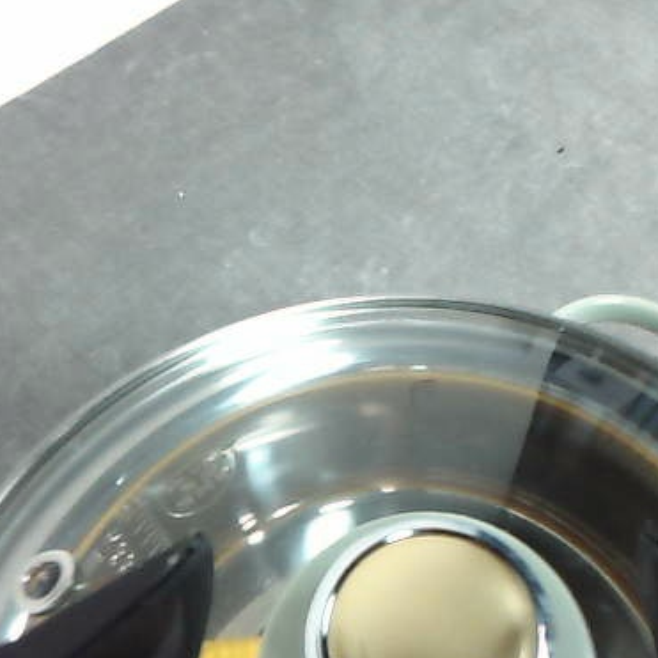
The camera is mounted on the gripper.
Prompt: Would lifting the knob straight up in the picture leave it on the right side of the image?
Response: yes

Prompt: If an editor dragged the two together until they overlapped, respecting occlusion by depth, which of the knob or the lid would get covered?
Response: the lid

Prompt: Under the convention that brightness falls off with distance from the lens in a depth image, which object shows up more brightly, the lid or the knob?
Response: the knob

